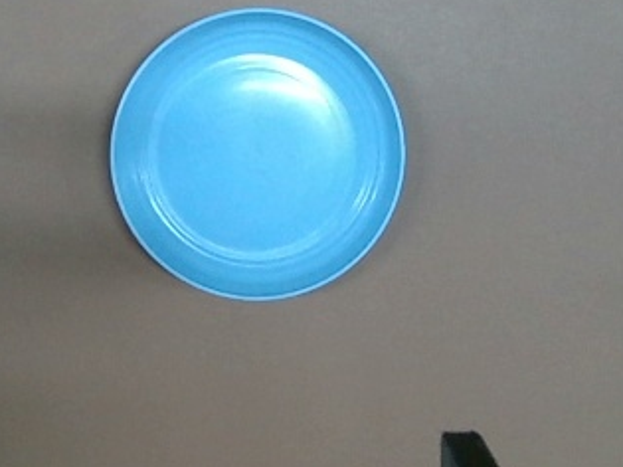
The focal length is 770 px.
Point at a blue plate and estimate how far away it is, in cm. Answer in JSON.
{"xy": [258, 155], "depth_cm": 53.3}
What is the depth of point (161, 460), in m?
0.570
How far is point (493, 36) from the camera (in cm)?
53.5
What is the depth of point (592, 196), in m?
0.554
